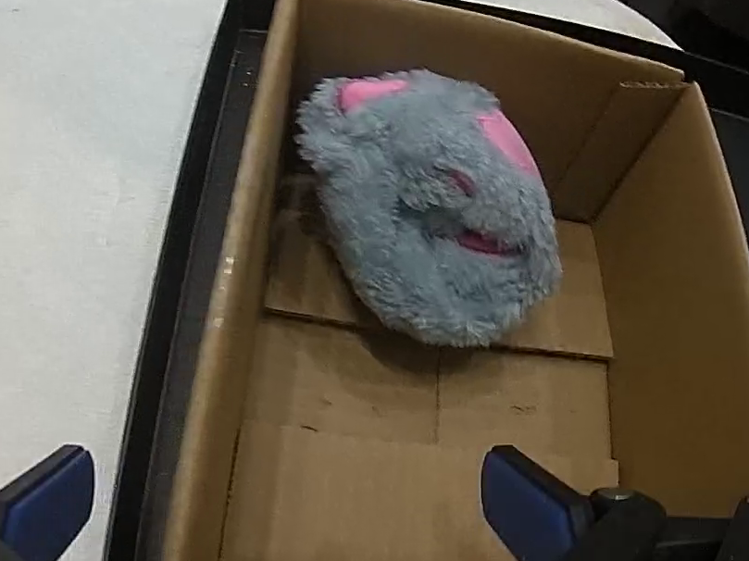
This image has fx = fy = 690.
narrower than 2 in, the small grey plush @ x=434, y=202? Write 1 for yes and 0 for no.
0
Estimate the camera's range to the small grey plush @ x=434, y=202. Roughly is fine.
8 in.
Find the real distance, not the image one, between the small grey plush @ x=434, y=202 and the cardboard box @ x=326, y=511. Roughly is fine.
4 in.
